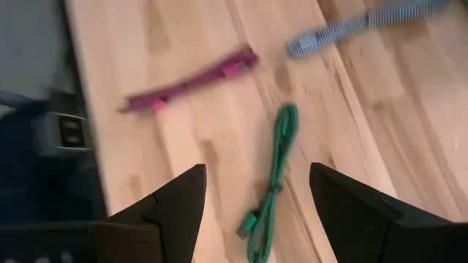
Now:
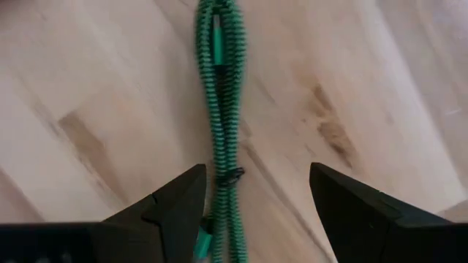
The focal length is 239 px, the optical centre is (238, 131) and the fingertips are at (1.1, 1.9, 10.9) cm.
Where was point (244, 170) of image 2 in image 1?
[283, 189]
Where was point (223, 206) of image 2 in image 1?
[267, 202]
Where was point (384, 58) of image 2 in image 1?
[367, 143]
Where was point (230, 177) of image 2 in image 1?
[275, 188]
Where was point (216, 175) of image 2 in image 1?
[269, 185]
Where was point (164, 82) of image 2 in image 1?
[255, 137]
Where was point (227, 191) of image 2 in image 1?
[272, 194]
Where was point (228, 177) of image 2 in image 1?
[274, 187]
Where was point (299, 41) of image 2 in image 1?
[325, 133]
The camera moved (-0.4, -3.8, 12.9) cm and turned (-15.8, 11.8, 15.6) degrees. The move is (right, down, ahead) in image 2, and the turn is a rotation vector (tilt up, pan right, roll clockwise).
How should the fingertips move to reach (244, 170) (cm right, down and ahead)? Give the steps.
In image 1: (283, 189)
Lens distortion: small
With the camera's turn undone = (283, 189) rotated by (15.8, -11.8, -15.6) degrees = (238, 115)
Disparity in y = 115 - 170 = -55 px
Pixels from centre = 115 - 131 = -16 px
Depth = (focal length * move down - pixels from centre * move ahead) / disparity = (239 * (-3.8) - (-16) * 12.9) / (-55) = (-908.2 - (-206.4)) / (-55) = -701.8 / (-55) = 12.8 cm
Right of the camera = (x - centre x) * depth / focal length = (244 - 238) * 12.8 / 239 = 0.3 cm
Down from the camera = (y - centre y) * depth / focal length = (170 - 131) * 12.8 / 239 = 2.1 cm
Offset = (right, down, depth) - fingertips = (0.3, 2.1, 12.8) - (1.1, 1.9, 10.9) = (-0.8, 0.2, 1.9) cm
Would the fingertips close on that exact spot? no
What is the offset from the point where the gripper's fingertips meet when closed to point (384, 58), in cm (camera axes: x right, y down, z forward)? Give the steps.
In image 1: (367, 143)
Lens distortion: small
With the camera's turn undone = (367, 143) rotated by (15.8, -11.8, -15.6) degrees = (303, 51)
Disparity in x = 303 - 384 = -81 px
Pixels from centre = 303 - 238 = 65 px
Depth = (focal length * move right - pixels from centre * move ahead) / disparity = (239 * (-0.4) - 65 * 12.9) / (-81) = (-95.6 - 838.5) / (-81) = -934.1 / (-81) = 11.5 cm
Right of the camera = (x - centre x) * depth / focal length = (384 - 238) * 11.5 / 239 = 7.0 cm
Down from the camera = (y - centre y) * depth / focal length = (58 - 131) * 11.5 / 239 = -3.5 cm
Offset = (right, down, depth) - fingertips = (7.0, -3.5, 11.5) - (1.1, 1.9, 10.9) = (5.9, -5.4, 0.6) cm
Would the fingertips close on that exact spot? no
